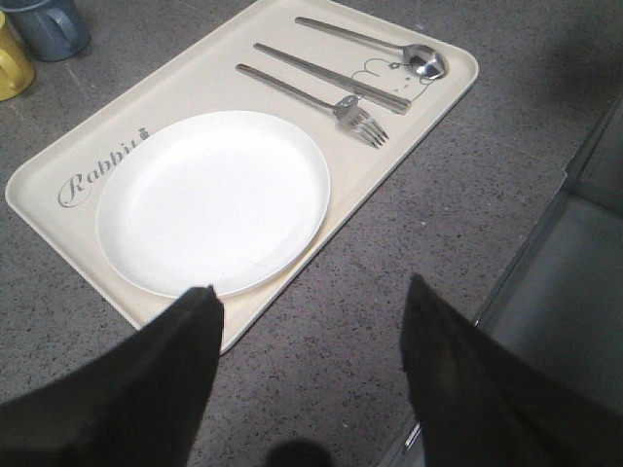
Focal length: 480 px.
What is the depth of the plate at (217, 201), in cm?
37.9
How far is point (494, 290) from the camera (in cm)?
33.1
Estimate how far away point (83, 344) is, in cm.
33.4
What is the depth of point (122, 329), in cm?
33.8
